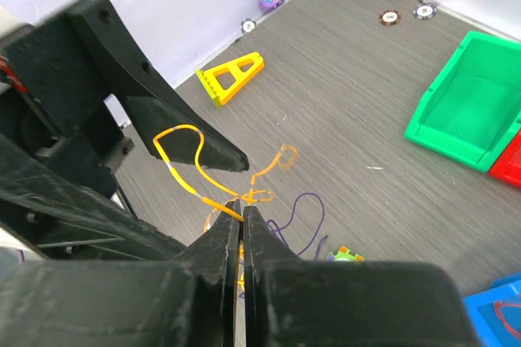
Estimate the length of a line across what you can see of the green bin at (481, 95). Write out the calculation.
Actual size ≈ 18.5 cm
Edge pixels: (445, 154), (514, 43)
Apparent size = √((514 − 445)² + (154 − 43)²) = 131 px
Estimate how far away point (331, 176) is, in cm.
51.9
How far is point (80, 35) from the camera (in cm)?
16.1
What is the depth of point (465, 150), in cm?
43.7
